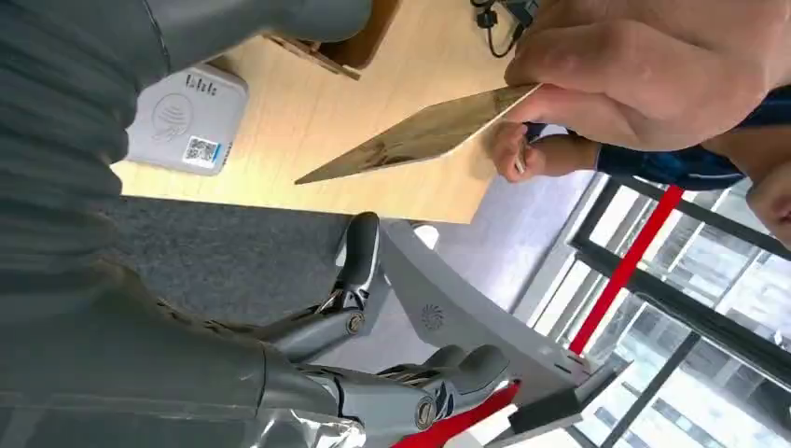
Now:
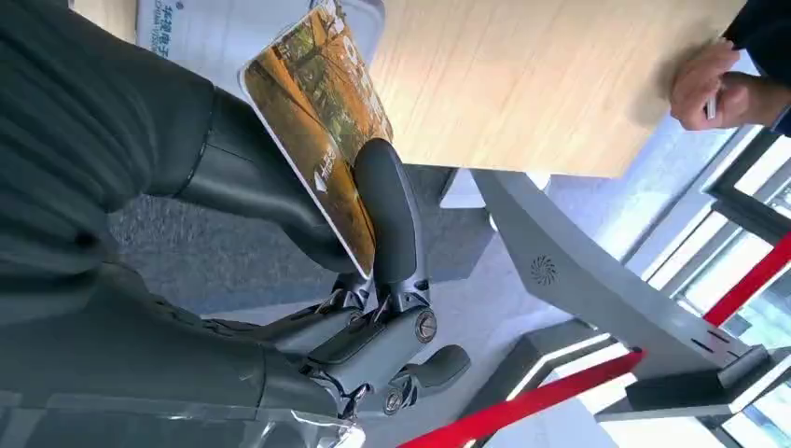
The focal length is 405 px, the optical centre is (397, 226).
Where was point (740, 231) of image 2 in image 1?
[600, 277]
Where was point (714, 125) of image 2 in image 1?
[525, 177]
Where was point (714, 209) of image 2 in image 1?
[577, 258]
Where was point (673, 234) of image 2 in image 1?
[549, 282]
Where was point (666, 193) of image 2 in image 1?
[538, 246]
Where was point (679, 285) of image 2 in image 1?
[562, 328]
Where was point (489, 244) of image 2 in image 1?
[386, 300]
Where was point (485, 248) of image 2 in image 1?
[383, 305]
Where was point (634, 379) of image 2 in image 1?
[515, 408]
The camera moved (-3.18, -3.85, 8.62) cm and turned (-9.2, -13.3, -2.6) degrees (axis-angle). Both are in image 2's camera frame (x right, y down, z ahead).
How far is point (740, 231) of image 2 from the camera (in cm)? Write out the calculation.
In image 1: (600, 277)
Lens distortion: small
Corrected for the turn = (600, 277) rotated by (9.2, 13.3, 2.6) degrees = (731, 227)
Parallax in x = 731 - 740 = -9 px, too small to triangulate
Depth ≈ 329.4 cm
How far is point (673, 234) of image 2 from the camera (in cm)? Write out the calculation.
In image 1: (549, 282)
Lens distortion: small
Corrected for the turn = (549, 282) rotated by (9.2, 13.3, 2.6) degrees = (665, 229)
Parallax in x = 665 - 673 = -8 px, too small to triangulate
Depth ≈ 350.5 cm
